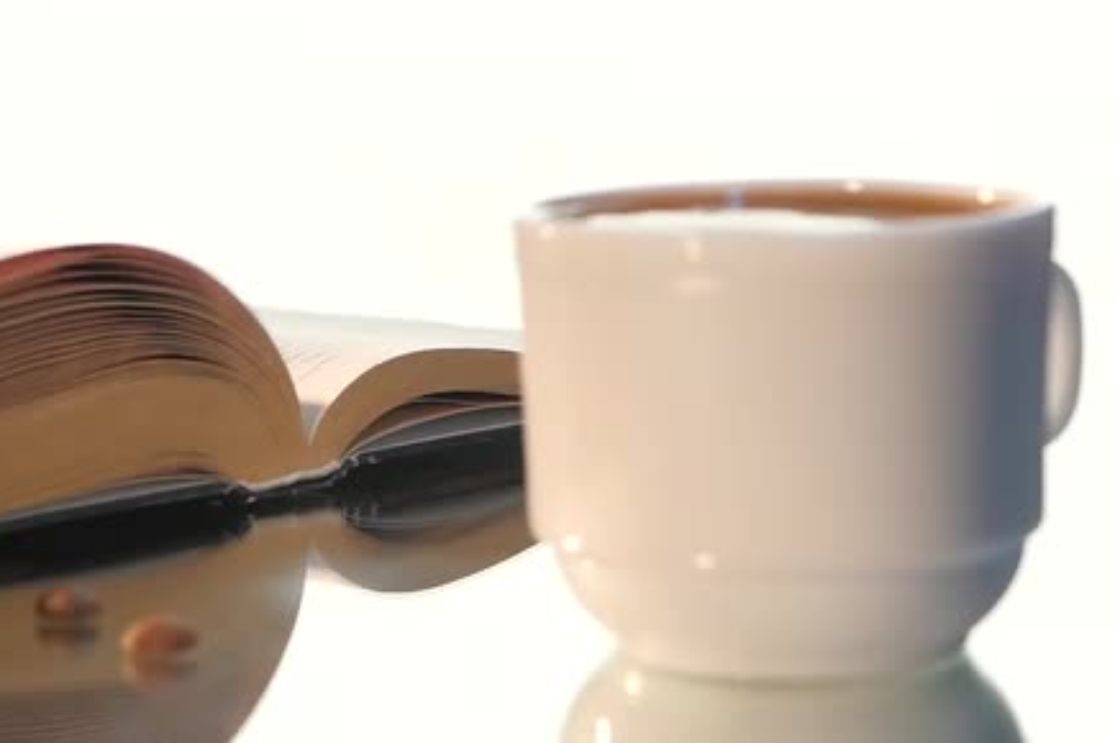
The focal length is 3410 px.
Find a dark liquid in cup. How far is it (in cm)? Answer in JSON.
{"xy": [795, 198], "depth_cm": 56.4}
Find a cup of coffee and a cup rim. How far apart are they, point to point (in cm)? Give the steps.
Cup of coffee: at (793, 413), depth ~ 51.1 cm
Cup rim: at (931, 221), depth ~ 51.3 cm
Offset across the image ~ 3.6 cm
Depth offset = 51.3 - 51.1 = 0.2 cm
Distance = sqrt(offset across the image**2 + depth offset**2) = sqrt(3.6**2 + 0.2**2) = 3.6 cm
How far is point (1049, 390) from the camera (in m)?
0.543
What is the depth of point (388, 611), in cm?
63.2
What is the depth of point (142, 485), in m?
0.705
